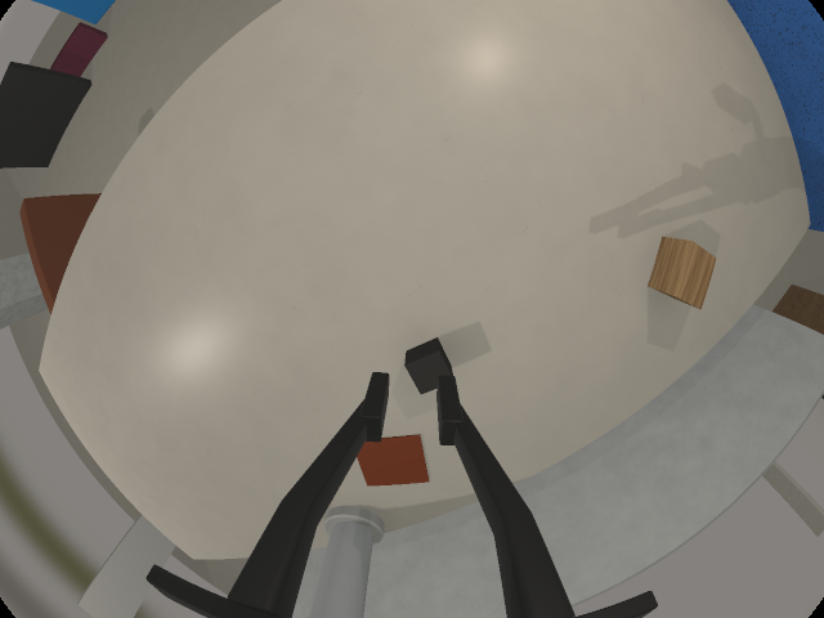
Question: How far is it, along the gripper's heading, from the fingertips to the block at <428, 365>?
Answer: Around 11.1 centimeters to go.

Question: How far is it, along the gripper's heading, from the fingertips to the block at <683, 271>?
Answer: Around 10.1 centimeters to go.

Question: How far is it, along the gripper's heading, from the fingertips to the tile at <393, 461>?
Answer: Around 13.8 centimeters to go.

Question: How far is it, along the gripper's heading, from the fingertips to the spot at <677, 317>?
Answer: Around 14.7 centimeters to go.

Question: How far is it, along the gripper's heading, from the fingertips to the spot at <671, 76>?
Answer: Around 15.7 centimeters to go.

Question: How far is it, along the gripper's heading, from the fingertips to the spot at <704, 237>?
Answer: Around 15.1 centimeters to go.

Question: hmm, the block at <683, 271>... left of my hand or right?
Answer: Right, I think.

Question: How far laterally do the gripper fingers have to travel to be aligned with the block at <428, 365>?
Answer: Should be 1.0 centimeters right.

